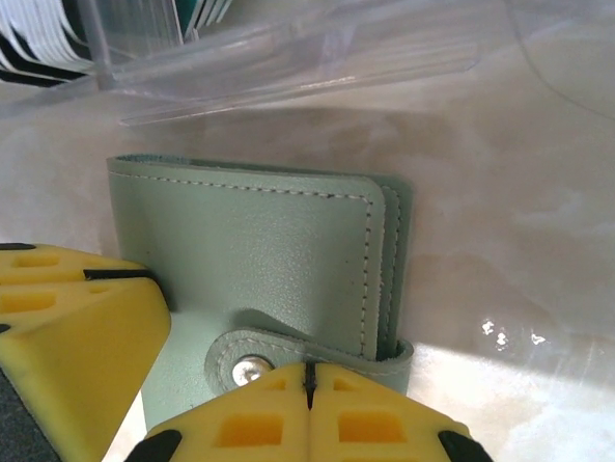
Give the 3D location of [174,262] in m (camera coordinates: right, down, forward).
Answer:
(-0.033, 0.008, 0.102)

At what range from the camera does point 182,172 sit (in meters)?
0.09

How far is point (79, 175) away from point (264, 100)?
69mm

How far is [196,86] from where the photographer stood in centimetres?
10.4

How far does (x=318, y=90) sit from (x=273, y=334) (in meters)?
0.06

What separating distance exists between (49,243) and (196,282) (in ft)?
0.25

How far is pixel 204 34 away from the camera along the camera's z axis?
98mm

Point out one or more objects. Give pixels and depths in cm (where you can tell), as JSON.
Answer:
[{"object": "snap strap", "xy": [250, 364], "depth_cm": 9.5}, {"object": "clear tray", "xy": [287, 52]}]

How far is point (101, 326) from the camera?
83 mm

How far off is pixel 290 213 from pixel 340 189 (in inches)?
0.47

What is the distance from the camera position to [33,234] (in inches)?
5.65

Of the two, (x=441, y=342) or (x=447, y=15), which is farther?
(x=441, y=342)

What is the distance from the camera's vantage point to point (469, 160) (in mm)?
86

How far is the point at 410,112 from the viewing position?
0.09m

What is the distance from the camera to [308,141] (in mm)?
98

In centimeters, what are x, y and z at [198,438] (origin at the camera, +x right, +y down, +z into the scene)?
(-1.6, 3.1, 6.1)

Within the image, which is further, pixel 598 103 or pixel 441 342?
pixel 441 342
